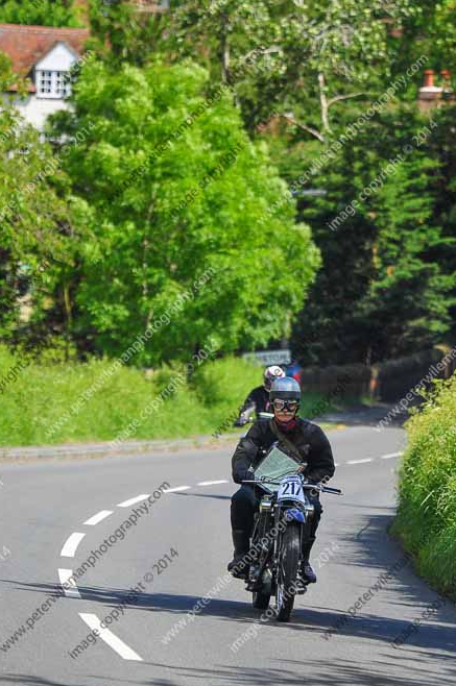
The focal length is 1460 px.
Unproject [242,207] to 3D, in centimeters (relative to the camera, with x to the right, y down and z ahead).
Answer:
(37, -339, 3668)

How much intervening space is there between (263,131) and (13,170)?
3211 centimetres

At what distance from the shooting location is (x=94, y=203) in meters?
39.0

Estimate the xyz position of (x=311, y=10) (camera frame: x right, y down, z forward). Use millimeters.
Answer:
(2866, -11410, 50115)

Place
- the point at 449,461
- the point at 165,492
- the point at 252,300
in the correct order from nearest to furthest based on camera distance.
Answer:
the point at 449,461 → the point at 165,492 → the point at 252,300

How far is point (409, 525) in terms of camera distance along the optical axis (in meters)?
16.9

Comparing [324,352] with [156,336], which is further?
[324,352]

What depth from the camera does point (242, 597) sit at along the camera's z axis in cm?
1307

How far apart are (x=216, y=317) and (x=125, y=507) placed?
17.1 m

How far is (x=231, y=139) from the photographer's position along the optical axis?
124ft

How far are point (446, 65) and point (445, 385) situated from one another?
81.6 ft

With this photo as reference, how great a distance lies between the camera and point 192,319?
37.5 m

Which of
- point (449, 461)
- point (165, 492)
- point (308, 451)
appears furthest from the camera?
point (165, 492)

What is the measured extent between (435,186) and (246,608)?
3910 centimetres

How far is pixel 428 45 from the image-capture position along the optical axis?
51.3 meters

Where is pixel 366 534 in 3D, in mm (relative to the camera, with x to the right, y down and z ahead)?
(1777, 2451, 18683)

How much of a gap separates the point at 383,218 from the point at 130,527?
29628 mm

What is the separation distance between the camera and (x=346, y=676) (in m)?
9.30

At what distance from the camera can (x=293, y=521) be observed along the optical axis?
11.5 m

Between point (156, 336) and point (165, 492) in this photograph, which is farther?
point (156, 336)

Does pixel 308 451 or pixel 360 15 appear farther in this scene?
pixel 360 15

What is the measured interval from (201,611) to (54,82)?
58.4 meters

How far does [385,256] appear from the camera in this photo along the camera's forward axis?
47.2 metres
